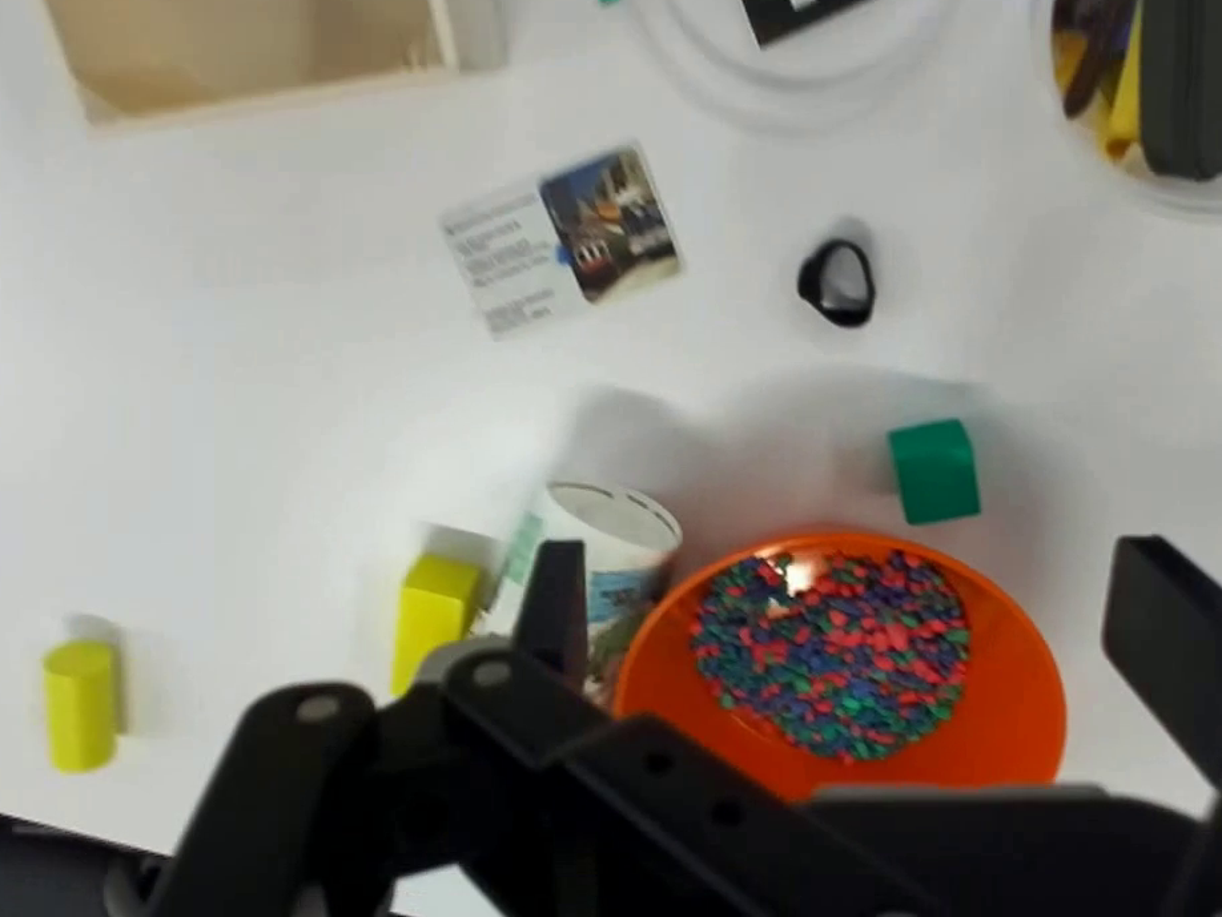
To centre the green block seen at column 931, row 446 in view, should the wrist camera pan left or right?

right

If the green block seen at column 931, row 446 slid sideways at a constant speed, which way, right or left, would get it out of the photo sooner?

right

